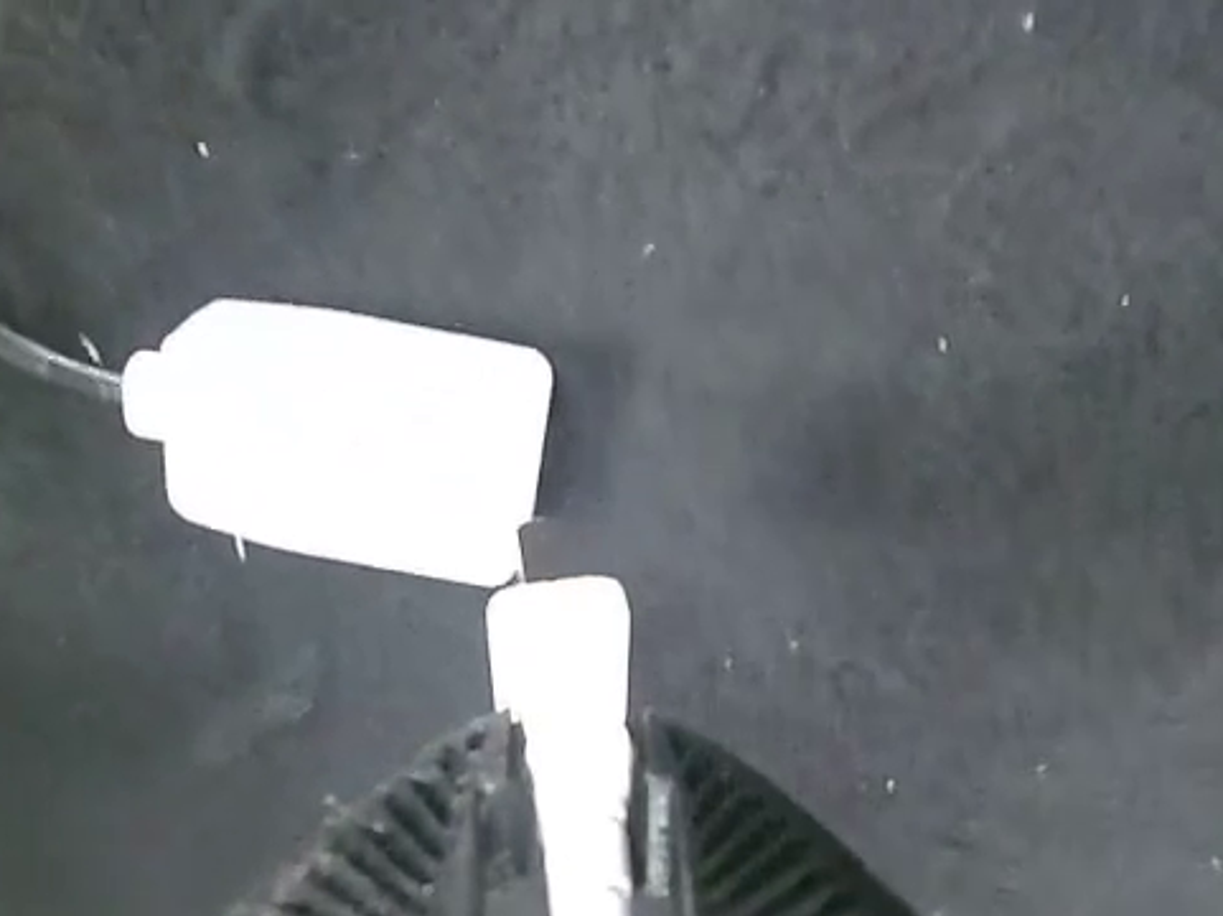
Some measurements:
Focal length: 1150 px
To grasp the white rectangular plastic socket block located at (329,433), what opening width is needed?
3.2 centimetres

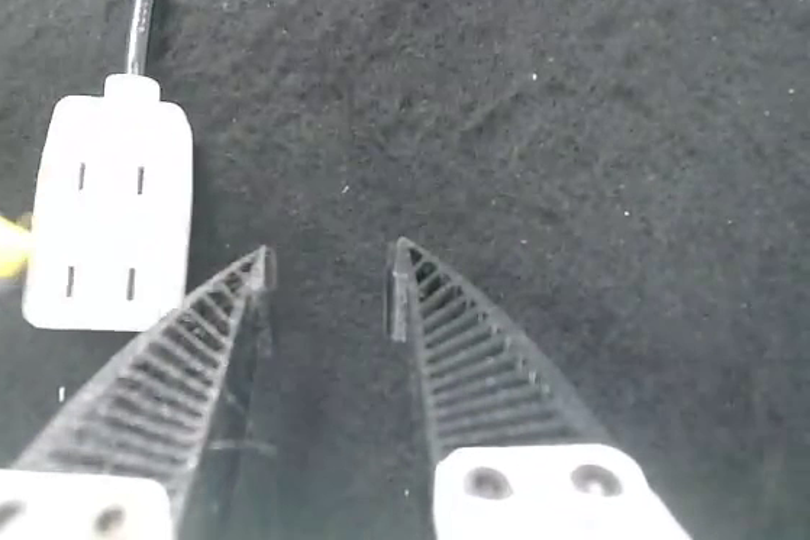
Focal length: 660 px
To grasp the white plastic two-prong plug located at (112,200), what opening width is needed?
3.2 centimetres

